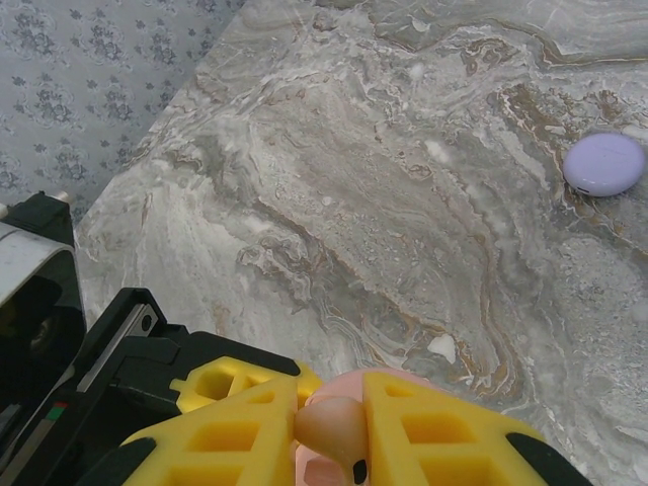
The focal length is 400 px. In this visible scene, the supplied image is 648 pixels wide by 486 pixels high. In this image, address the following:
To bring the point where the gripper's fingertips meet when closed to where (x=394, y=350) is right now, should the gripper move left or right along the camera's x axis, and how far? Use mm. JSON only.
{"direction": "right", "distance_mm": 52}

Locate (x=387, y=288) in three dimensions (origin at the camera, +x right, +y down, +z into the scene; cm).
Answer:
(5.2, 3.7, 33.1)

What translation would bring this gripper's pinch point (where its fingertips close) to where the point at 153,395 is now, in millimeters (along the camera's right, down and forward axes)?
(-51, 9, 20)

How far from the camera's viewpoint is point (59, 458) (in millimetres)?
97

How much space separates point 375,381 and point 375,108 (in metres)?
0.382

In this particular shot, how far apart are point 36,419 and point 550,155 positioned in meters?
0.358

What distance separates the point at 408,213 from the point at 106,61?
1.667 ft

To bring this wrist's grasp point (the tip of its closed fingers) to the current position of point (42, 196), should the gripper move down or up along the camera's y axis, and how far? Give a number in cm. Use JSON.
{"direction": "up", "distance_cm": 4.7}

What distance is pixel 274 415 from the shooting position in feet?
0.233

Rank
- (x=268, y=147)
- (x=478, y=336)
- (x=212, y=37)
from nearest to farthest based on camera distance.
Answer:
(x=478, y=336), (x=268, y=147), (x=212, y=37)

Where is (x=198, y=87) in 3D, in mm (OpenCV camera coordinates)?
(-189, -233, 587)

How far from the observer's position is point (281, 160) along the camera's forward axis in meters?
0.446

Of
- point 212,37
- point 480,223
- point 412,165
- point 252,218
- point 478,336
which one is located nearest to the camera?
point 478,336

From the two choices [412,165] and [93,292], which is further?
[93,292]

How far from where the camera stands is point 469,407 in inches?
2.81

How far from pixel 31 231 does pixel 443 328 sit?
270mm

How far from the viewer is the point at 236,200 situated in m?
0.450

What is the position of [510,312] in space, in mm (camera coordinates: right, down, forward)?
(134, 50, 283)

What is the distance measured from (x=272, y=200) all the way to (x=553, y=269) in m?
0.271

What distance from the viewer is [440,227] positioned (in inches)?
13.13

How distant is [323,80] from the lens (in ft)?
1.561

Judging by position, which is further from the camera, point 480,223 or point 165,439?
point 480,223

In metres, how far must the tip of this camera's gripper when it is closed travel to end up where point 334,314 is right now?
0.248

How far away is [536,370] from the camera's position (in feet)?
0.860

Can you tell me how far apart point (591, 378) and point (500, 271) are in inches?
3.50

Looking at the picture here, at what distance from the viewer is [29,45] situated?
49.9 centimetres

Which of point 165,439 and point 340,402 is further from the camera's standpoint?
point 340,402
